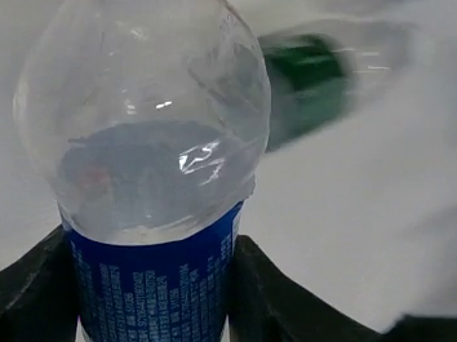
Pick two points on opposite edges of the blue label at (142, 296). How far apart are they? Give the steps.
Actual size ≈ 3.5 cm
Edges: (80, 304), (226, 286)
Size in the image = √((226 - 80)² + (304 - 286)²) = 147 px
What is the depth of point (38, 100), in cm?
9.9
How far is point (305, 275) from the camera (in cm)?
44.3
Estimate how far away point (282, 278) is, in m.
0.10
